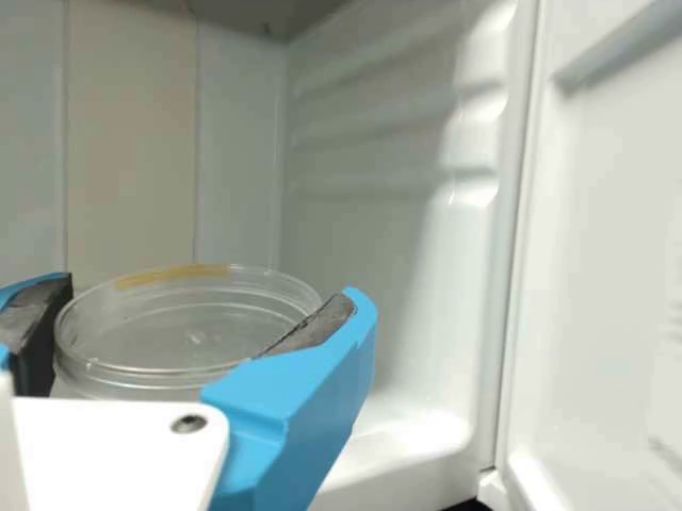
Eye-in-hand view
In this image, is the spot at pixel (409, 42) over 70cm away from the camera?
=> no
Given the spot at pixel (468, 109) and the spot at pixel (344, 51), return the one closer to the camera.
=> For the spot at pixel (468, 109) versus the spot at pixel (344, 51), closer to the camera is the spot at pixel (468, 109).
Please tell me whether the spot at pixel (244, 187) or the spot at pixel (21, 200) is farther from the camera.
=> Out of the spot at pixel (244, 187) and the spot at pixel (21, 200), the one further from the camera is the spot at pixel (244, 187).
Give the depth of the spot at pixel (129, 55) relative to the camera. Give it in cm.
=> From the viewpoint of this photo, the spot at pixel (129, 55) is 40.7cm away.
